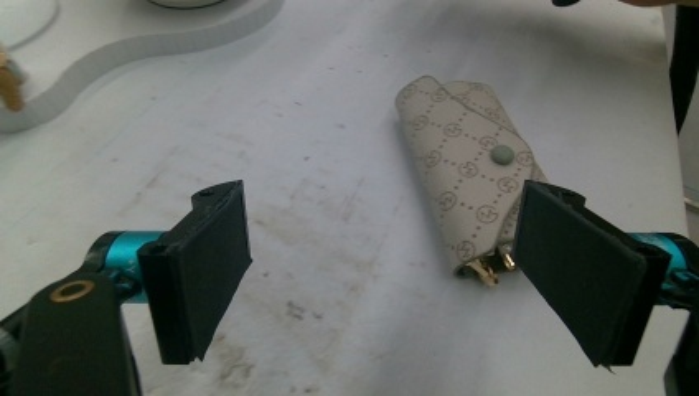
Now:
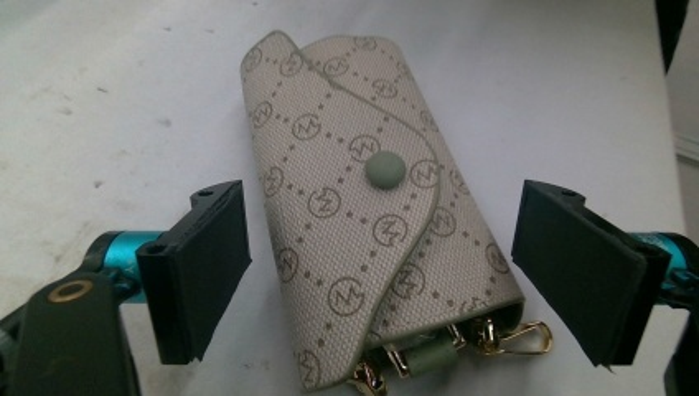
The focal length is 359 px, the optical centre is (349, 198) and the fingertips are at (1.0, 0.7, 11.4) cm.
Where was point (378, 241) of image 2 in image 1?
[501, 190]
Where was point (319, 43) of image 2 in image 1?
[448, 84]
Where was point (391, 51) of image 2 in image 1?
[491, 93]
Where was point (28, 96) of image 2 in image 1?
[254, 104]
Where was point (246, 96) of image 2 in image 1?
[404, 112]
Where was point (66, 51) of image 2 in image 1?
[272, 79]
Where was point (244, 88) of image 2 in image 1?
[402, 107]
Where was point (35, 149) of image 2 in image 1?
[265, 135]
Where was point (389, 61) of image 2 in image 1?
[491, 99]
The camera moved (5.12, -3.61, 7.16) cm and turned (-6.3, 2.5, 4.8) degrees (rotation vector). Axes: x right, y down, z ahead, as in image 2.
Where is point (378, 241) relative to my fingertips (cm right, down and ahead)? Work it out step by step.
Match in image 1: (501, 190)
Lens distortion: small
Corrected for the turn = (501, 190) rotated by (6.3, -2.5, -4.8) degrees = (481, 139)
Parallax in x = 481 - 378 = 103 px
Pixels from centre = 481 - 349 = 132 px
Depth = (focal length × move right - pixels from centre × move ahead) / parallax = (359 × 5.12 - 132 × 7.16) / 103 = (1838.08 - 945.12) / 103 = 892.96 / 103 = 8.7 cm
Right of the camera = (x - centre x) × depth / focal length = (378 - 349) × 8.7 / 359 = 0.7 cm
Down from the camera = (y - centre y) × depth / focal length = (241 - 198) × 8.7 / 359 = 1.0 cm
From the fingertips = (right, down, depth) - fingertips = (0.7, 1.0, 8.7) - (1.0, 0.7, 11.4) = (-0.3, 0.3, -2.7) cm
Between the fingers? maybe
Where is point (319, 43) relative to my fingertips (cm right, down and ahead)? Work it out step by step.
Match in image 1: (448, 84)
Lens distortion: small
Corrected for the turn = (448, 84) rotated by (6.3, -2.5, -4.8) degrees = (423, 33)
Parallax in x = 423 - 319 = 104 px
Pixels from centre = 423 - 349 = 74 px
Depth = (focal length × move right - pixels from centre × move ahead) / parallax = (359 × 5.12 - 74 × 7.16) / 104 = (1838.08 - 529.84) / 104 = 1308.24 / 104 = 12.6 cm
Right of the camera = (x - centre x) × depth / focal length = (319 - 349) × 12.6 / 359 = -1.1 cm
Down from the camera = (y - centre y) × depth / focal length = (43 - 198) × 12.6 / 359 = -5.4 cm
From the fingertips = (right, down, depth) - fingertips = (-1.1, -5.4, 12.6) - (1.0, 0.7, 11.4) = (-2.1, -6.1, 1.2) cm
Between the fingers? no
